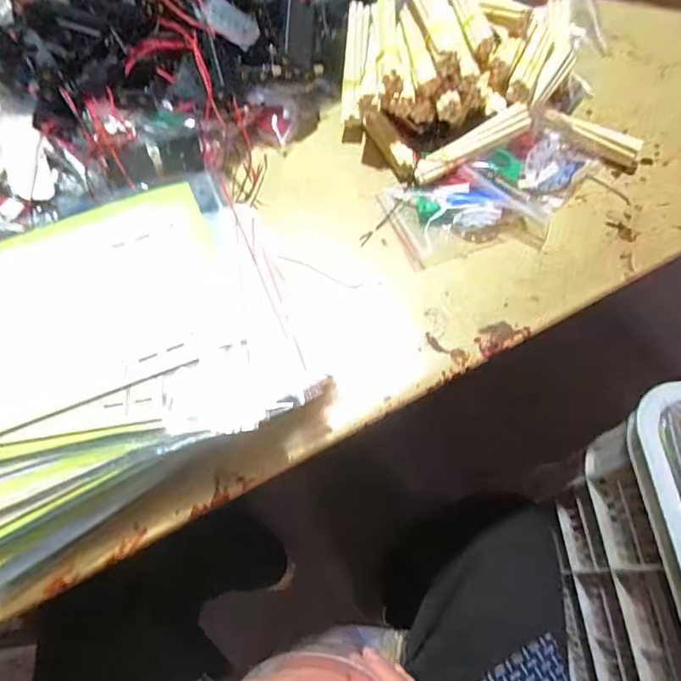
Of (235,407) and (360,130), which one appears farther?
(360,130)

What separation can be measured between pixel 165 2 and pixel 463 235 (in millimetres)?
307

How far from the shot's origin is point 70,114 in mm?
389

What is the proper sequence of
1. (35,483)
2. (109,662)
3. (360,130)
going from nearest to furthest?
(35,483), (360,130), (109,662)

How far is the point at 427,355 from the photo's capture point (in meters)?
0.360

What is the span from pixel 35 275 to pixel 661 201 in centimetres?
47.3

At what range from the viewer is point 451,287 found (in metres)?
0.386

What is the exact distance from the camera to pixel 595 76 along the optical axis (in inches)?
19.03

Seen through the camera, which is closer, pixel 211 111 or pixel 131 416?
pixel 131 416

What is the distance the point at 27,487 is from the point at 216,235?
0.190 metres

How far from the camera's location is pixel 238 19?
0.430 m

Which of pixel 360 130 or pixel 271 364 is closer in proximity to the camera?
pixel 271 364

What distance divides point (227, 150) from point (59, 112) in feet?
0.420

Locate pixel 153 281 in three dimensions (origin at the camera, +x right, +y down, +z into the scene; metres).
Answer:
(-0.118, -0.037, 0.317)

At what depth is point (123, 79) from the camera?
390 mm

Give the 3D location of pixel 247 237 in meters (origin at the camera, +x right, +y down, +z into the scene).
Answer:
(-0.065, -0.072, 0.351)

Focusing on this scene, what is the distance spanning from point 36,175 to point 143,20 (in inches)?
5.83

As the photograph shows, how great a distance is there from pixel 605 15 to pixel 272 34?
1.133ft

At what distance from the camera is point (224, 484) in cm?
32.6

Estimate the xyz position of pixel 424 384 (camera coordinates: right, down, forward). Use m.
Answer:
(0.059, 0.031, 0.352)

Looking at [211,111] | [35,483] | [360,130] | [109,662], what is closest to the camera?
[35,483]

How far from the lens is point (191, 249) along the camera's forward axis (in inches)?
13.22

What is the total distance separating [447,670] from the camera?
448 millimetres
